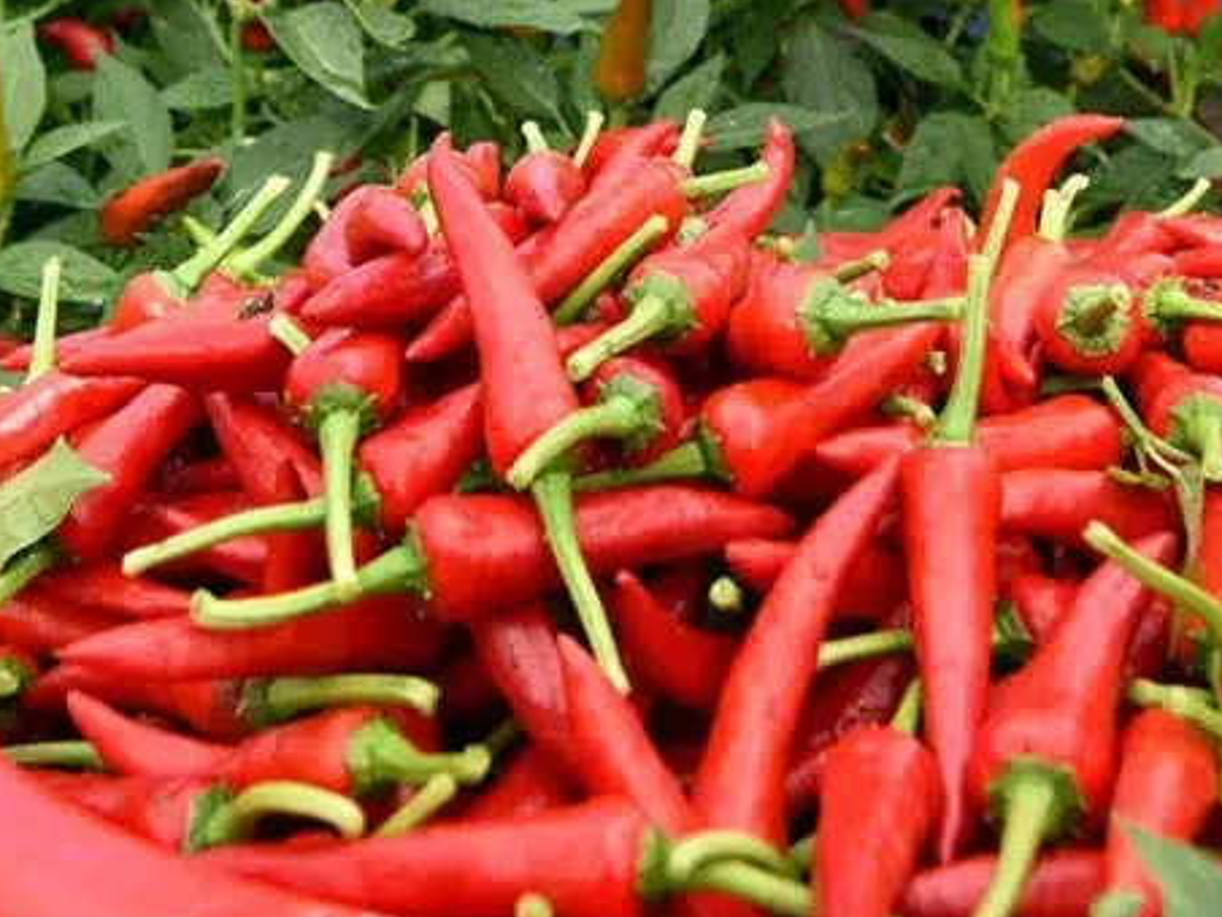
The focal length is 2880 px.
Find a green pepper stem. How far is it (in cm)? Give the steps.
Position in the image: (314, 596)
Endpoints: (190, 618), (423, 563)
Apparent size = sqrt((423 - 190)^2 + (618 - 563)^2) = 239 px
Actual size ≈ 4.3 cm
Distance = focal length * actual size / apparent size = 2880 * 4.3 / 239 = 51.8 cm
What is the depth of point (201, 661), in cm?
54.1
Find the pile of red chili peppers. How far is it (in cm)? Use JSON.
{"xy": [834, 555], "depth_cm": 54.1}
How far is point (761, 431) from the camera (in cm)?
56.3
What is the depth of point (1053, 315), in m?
0.614
